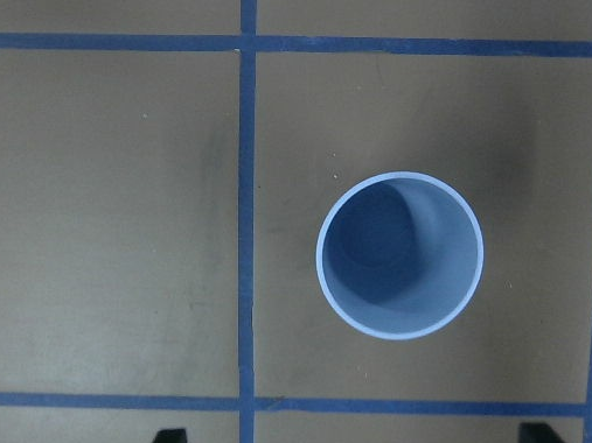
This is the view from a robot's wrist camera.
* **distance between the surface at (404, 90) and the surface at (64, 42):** 218 millimeters.
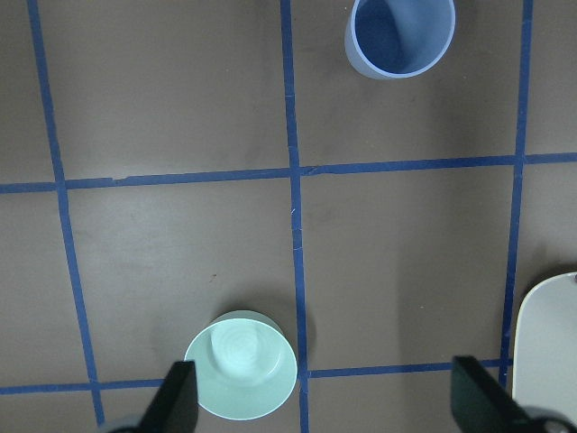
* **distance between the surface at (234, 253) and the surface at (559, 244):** 358 millimeters.
